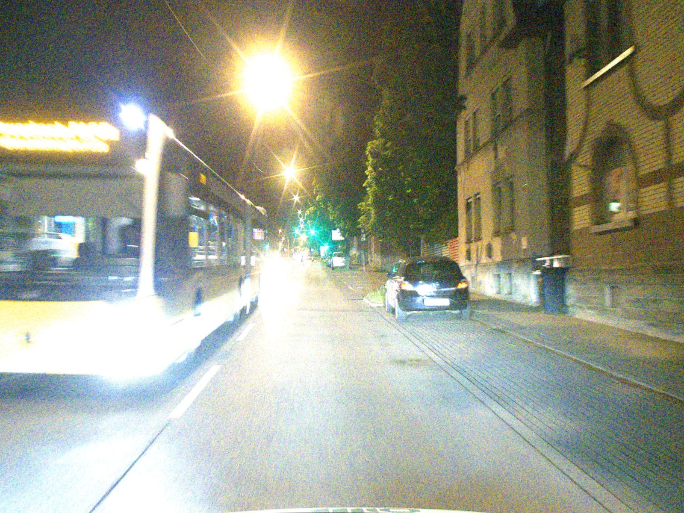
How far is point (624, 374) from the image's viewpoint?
8.72m

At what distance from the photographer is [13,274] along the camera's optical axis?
28.2ft

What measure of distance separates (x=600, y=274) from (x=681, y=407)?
25.6 ft

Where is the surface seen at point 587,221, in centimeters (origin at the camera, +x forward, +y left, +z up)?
(1528, -540, 74)

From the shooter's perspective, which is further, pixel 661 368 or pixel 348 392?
pixel 661 368

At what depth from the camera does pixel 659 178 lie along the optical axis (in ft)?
39.9

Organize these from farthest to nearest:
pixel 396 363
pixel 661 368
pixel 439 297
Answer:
pixel 439 297, pixel 396 363, pixel 661 368

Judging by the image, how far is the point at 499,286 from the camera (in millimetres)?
22697

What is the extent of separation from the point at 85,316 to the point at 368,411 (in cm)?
319

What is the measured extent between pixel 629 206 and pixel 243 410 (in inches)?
390

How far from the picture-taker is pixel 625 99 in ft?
43.8

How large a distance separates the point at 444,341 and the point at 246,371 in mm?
4658

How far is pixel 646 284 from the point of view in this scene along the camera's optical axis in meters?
12.5

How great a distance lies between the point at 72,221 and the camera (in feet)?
24.8

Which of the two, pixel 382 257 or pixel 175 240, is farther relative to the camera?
pixel 382 257

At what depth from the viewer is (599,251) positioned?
1469cm

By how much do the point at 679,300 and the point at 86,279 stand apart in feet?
30.2

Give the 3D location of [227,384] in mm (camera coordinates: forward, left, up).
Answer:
(8355, 1388, -1472)

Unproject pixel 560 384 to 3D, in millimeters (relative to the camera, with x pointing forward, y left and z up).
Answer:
(8316, -2612, -1464)

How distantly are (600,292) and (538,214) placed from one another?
16.3ft

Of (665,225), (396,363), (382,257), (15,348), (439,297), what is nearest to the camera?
(15,348)

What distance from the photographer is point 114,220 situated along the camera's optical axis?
7656 mm

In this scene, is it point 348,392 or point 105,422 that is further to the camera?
point 348,392
